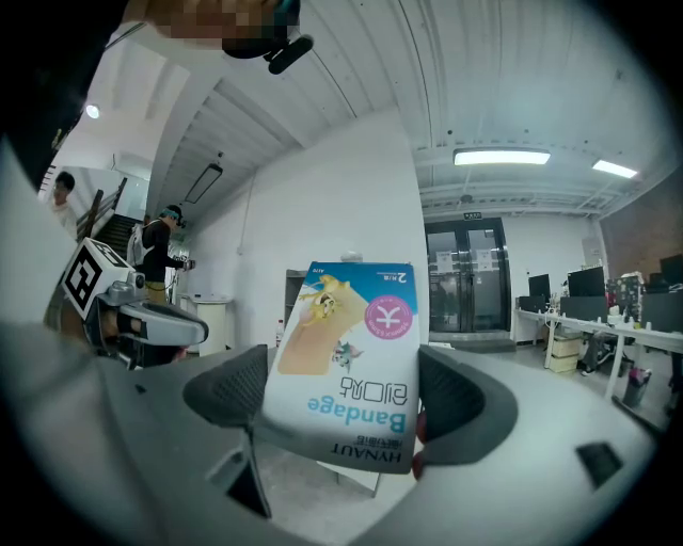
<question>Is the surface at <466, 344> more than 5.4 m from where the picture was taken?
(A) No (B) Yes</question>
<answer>(A)</answer>
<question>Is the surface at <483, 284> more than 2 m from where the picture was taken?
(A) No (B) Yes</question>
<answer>(B)</answer>
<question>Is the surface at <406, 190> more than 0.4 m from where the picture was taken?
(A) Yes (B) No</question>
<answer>(A)</answer>
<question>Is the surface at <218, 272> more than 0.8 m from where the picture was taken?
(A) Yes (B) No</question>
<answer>(A)</answer>
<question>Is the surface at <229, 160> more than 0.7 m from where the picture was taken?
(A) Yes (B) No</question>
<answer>(A)</answer>
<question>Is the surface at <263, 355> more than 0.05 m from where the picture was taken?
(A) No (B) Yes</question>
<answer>(B)</answer>
